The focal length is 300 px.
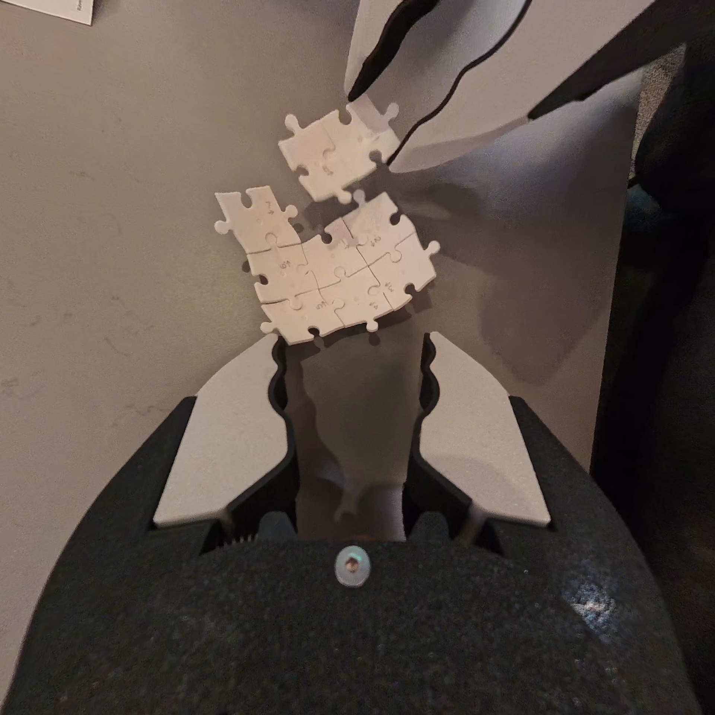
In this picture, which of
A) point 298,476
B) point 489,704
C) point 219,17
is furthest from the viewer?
point 219,17

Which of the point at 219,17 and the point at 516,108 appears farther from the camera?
the point at 219,17

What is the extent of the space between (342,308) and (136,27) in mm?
183

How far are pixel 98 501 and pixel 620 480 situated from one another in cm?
22.7

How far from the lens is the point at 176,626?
43 millimetres

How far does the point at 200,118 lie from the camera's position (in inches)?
6.08

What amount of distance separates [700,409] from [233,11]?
319 mm

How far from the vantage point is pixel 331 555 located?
5.0cm

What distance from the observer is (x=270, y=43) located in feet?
0.546

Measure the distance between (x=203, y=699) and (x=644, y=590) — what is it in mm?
68

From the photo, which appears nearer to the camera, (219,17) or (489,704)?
(489,704)

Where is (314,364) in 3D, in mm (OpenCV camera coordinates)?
(-21, 3, 147)

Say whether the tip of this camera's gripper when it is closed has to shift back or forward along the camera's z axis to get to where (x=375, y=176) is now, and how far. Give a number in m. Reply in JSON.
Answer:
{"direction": "forward", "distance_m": 0.022}

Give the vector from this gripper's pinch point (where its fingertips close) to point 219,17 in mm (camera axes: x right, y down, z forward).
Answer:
(-74, -176, 21)

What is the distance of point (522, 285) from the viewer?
0.171m

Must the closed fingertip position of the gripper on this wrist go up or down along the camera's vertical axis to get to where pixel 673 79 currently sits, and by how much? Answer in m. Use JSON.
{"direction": "up", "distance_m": 0.150}

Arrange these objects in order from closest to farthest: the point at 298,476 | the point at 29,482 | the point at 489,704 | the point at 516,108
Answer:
1. the point at 489,704
2. the point at 298,476
3. the point at 516,108
4. the point at 29,482

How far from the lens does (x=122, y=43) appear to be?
15.3 cm

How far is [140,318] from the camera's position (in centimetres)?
13.7

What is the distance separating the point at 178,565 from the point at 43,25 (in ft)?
0.834

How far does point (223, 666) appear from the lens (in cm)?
3.9

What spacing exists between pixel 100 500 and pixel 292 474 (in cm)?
3.9

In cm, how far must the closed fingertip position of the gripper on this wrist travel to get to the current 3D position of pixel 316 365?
2.4

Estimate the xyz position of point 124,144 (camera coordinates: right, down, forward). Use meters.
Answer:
(-0.114, -0.104, 0.147)

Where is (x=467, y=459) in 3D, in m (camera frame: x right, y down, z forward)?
(0.026, 0.024, 0.071)

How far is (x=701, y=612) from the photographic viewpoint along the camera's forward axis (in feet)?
0.447

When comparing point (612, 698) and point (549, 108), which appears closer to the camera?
point (612, 698)
